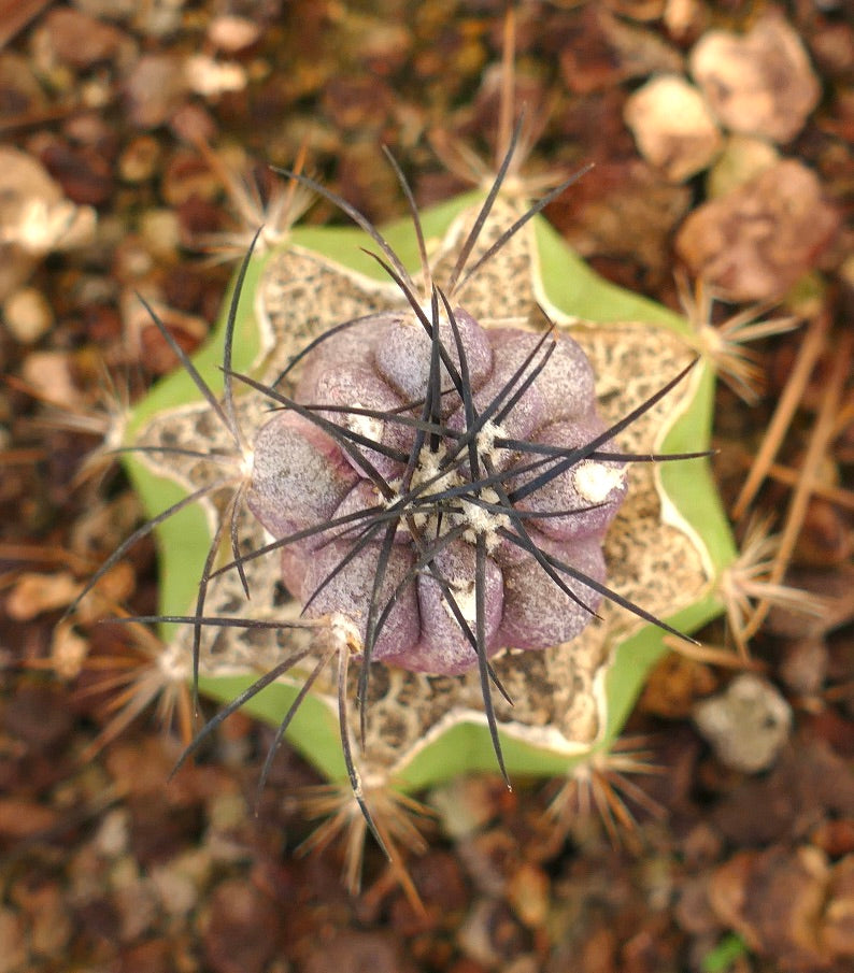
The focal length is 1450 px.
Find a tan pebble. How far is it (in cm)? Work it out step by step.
Position in the image: (757, 79)
Edge pixels: (703, 36), (807, 117)
Size in pixels = √((807 - 703)² + (117 - 36)²) = 132 px
Actual size ≈ 1.4 cm
Distance = focal length × actual size / size in pixels = 1450 × 1.4 / 132 = 15.4 cm
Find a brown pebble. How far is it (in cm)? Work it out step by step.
Position in the image: (758, 234)
Edge pixels: (692, 273), (821, 196)
Size in pixels = √((821 - 692)² + (273 - 196)²) = 150 px
Actual size ≈ 1.6 cm
Distance = focal length × actual size / size in pixels = 1450 × 1.6 / 150 = 15.5 cm
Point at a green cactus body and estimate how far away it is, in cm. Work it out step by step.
Position in the image: (636, 545)
Edge pixels: (223, 322), (649, 666)
Size in pixels = √((649 - 223)² + (666 - 322)²) = 548 px
Actual size ≈ 4.8 cm
Distance = focal length × actual size / size in pixels = 1450 × 4.8 / 548 = 12.7 cm
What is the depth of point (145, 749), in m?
0.158
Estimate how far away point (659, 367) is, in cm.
12.7
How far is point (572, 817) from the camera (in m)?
0.155
